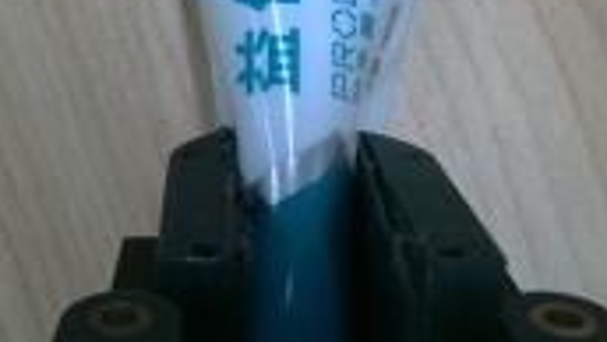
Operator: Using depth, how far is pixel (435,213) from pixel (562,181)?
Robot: 5.1 cm.
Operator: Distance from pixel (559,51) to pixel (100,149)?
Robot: 7.4 cm.
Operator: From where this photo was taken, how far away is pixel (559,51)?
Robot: 12.5 cm.
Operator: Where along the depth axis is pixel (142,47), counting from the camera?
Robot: 11.9 cm.
